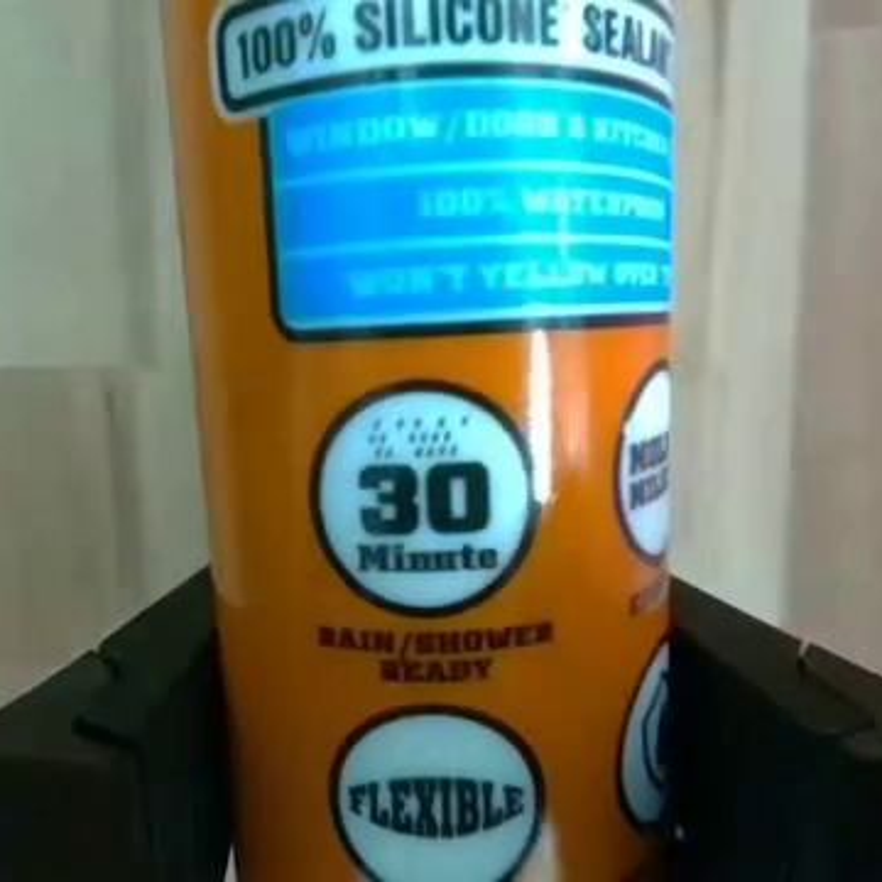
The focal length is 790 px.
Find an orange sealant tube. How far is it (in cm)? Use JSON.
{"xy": [425, 138], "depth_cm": 5.7}
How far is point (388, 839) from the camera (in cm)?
6.4
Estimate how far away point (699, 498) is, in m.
0.095
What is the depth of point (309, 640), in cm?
6.4
